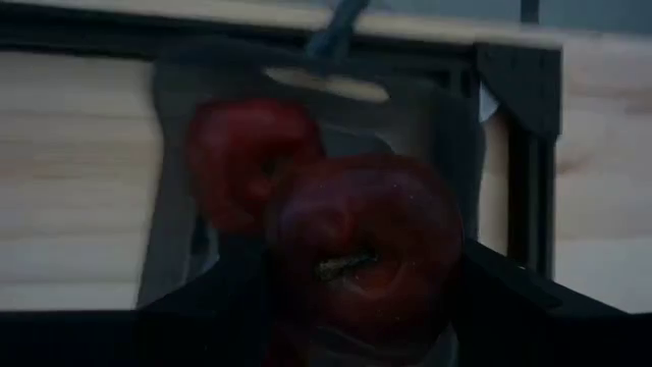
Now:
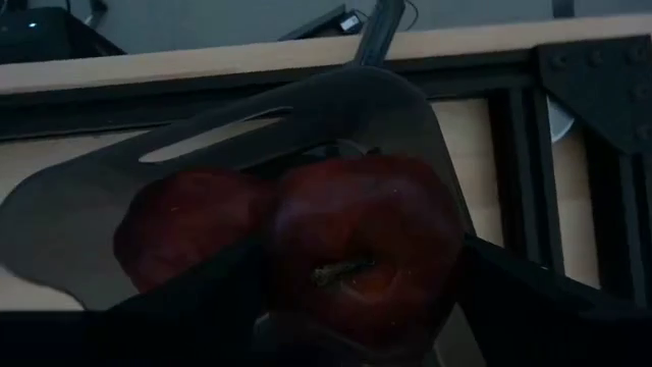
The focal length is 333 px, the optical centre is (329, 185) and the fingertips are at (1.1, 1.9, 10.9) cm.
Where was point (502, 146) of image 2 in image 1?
[441, 118]
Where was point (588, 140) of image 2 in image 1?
[509, 122]
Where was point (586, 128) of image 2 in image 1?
[508, 112]
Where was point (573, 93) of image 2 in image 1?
[500, 84]
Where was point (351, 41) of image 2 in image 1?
[321, 11]
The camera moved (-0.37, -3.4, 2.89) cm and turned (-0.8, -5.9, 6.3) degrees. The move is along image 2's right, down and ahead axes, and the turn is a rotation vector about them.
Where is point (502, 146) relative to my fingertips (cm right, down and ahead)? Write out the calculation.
Same point in image 1: (441, 118)
Lens distortion: small
Corrected for the turn = (441, 118) rotated by (0.8, 5.9, -6.3) degrees = (472, 96)
Disparity in y = 96 − 146 = -50 px
Pixels from centre = 96 − 185 = -89 px
Depth = (focal length × move down − pixels from centre × move ahead) / disparity = (333 × (-3.4) − (-89) × 2.89) / (-50) = (-1132.2 − (-257.21)) / (-50) = -874.99 / (-50) = 17.5 cm
Right of the camera = (x − centre x) × depth / focal length = (502 − 329) × 17.5 / 333 = 9.1 cm
Down from the camera = (y − centre y) × depth / focal length = (146 − 185) × 17.5 / 333 = -2.0 cm
Offset = (right, down, depth) − fingertips = (9.1, -2.0, 17.5) − (1.1, 1.9, 10.9) = (8.0, -3.9, 6.6) cm
If I closed now, would that point be between the fingertips? no
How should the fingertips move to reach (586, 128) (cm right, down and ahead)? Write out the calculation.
Same point in image 1: (508, 112)
Lens distortion: small
Corrected for the turn = (508, 112) rotated by (0.8, 5.9, -6.3) degrees = (545, 80)
Disparity in y = 80 − 128 = -48 px
Pixels from centre = 80 − 185 = -105 px
Depth = (focal length × move down − pixels from centre × move ahead) / disparity = (333 × (-3.4) − (-105) × 2.89) / (-48) = (-1132.2 − (-303.45)) / (-48) = -828.75 / (-48) = 17.3 cm
Right of the camera = (x − centre x) × depth / focal length = (586 − 329) × 17.3 / 333 = 13.4 cm
Down from the camera = (y − centre y) × depth / focal length = (128 − 185) × 17.3 / 333 = -3.0 cm
Offset = (right, down, depth) − fingertips = (13.4, -3.0, 17.3) − (1.1, 1.9, 10.9) = (12.3, -4.9, 6.4) cm
If I closed now, would that point be between the fingertips? no
